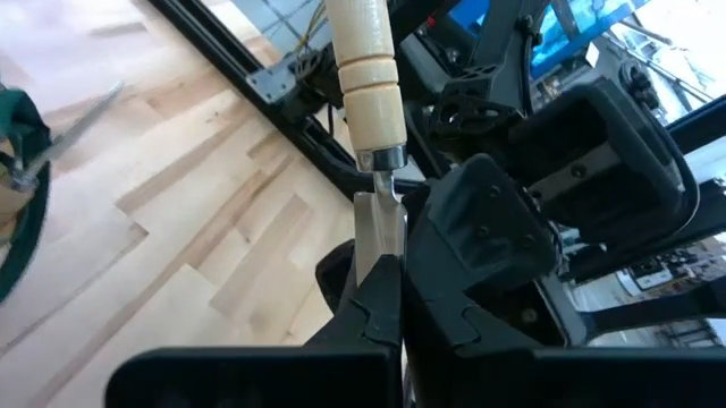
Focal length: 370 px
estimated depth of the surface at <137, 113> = 41.0cm.
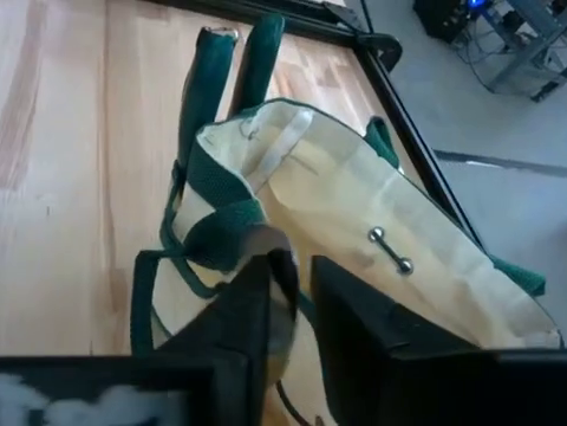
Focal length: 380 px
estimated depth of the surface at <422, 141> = 48.4cm.
